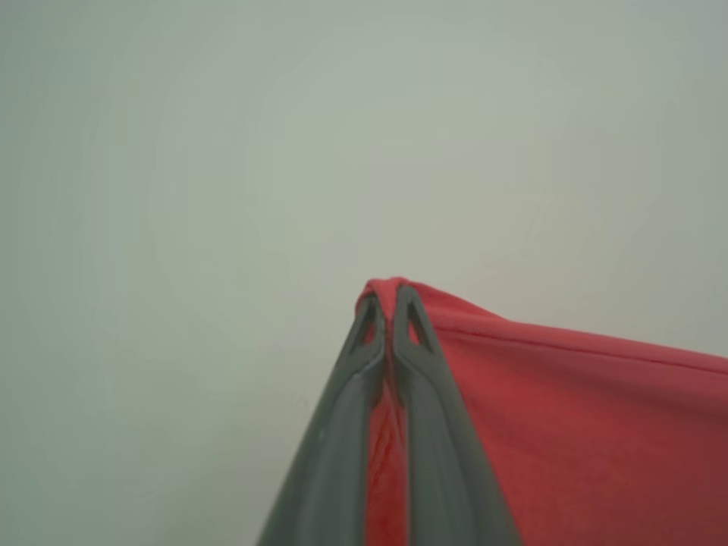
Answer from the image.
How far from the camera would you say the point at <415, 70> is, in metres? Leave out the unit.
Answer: 0.332
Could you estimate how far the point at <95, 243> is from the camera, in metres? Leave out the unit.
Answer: 0.250
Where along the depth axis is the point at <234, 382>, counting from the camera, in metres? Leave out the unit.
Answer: 0.270
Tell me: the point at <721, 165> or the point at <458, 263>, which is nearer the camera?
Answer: point at <458, 263>
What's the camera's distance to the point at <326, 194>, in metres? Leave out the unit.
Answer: 0.337
